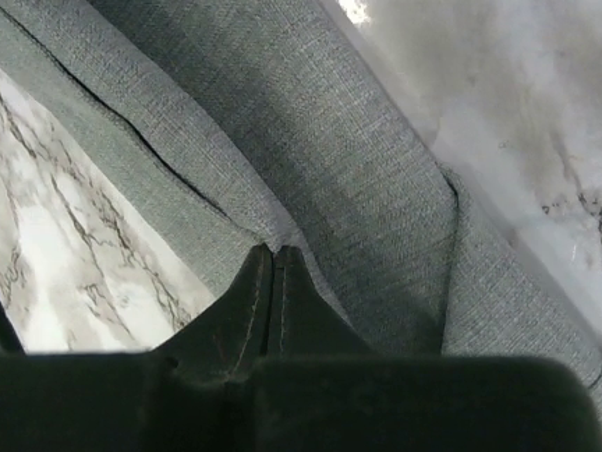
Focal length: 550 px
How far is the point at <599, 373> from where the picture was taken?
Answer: 16 centimeters
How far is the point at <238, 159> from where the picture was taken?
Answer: 15 centimeters
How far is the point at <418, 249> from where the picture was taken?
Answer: 16 centimeters
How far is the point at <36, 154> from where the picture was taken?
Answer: 23 centimeters
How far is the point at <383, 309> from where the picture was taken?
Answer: 17 centimeters
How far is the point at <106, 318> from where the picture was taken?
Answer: 25 centimeters
